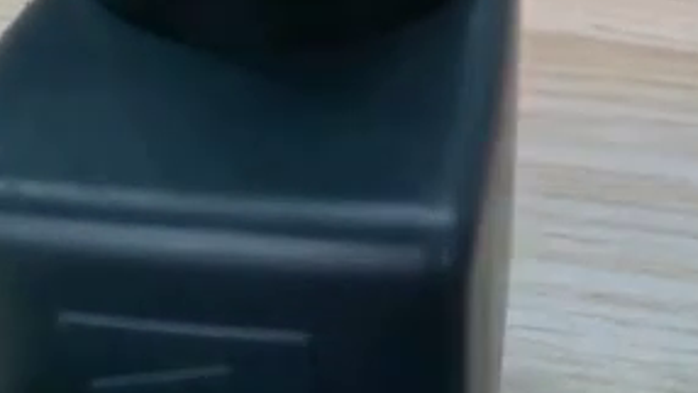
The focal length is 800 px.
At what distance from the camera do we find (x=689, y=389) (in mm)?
144

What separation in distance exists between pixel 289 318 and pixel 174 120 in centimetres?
1.5

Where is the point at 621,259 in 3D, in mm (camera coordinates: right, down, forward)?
(58, 14, 165)

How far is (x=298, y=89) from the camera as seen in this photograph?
2.15 inches

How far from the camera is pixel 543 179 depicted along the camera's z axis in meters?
0.184

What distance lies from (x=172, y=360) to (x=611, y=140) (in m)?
0.157

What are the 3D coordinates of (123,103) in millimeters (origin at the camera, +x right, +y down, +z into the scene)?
(-14, -6, 54)

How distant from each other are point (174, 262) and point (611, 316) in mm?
127

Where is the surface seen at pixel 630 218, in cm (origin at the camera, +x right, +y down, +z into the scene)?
(6.3, 0.5, 17.3)

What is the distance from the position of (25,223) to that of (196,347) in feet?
0.042

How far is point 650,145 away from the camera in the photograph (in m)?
0.188

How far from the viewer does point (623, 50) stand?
8.43 inches

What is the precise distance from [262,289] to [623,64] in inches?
7.26

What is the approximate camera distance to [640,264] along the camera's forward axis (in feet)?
0.538

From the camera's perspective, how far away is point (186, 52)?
58 mm

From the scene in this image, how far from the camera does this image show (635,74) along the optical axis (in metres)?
0.206

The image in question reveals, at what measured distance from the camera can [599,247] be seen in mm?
168
